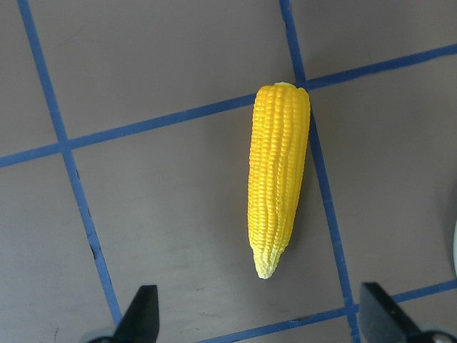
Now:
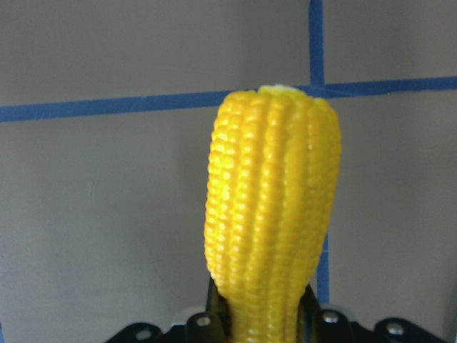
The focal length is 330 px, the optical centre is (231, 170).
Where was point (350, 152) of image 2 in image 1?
[335, 125]
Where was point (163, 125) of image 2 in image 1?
[199, 128]
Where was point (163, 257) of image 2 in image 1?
[213, 220]
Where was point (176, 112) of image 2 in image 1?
[207, 118]
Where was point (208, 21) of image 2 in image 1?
[219, 54]
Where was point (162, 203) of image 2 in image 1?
[207, 181]
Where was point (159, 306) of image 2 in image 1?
[216, 256]
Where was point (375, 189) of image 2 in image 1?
[358, 148]
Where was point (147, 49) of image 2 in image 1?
[182, 80]
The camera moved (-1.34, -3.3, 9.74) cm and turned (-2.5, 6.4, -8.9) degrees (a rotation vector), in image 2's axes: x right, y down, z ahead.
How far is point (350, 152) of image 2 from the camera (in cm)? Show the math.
Same point in image 1: (335, 125)
Lens distortion: small
Without the rotation = (335, 125) rotated by (2.5, -6.4, 8.9) degrees = (303, 125)
Shift in x = 303 - 350 = -47 px
Pixels from centre = 303 - 231 = 72 px
Depth = (focal length × move right - pixels from centre × move ahead) / shift = (330 × (-1.34) - 72 × 9.74) / (-47) = (-442.2 - 701.28) / (-47) = -1143.48 / (-47) = 24.3 cm
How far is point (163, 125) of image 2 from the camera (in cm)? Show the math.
Same point in image 1: (199, 128)
Lens distortion: small
Without the rotation = (199, 128) rotated by (2.5, -6.4, 8.9) degrees = (169, 105)
Shift in y = 105 - 125 = -20 px
Pixels from centre = 105 - 170 = -65 px
Depth = (focal length × move down - pixels from centre × move ahead) / shift = (330 × (-3.3) - (-65) × 9.74) / (-20) = (-1089 - (-633.1)) / (-20) = -455.9 / (-20) = 22.8 cm
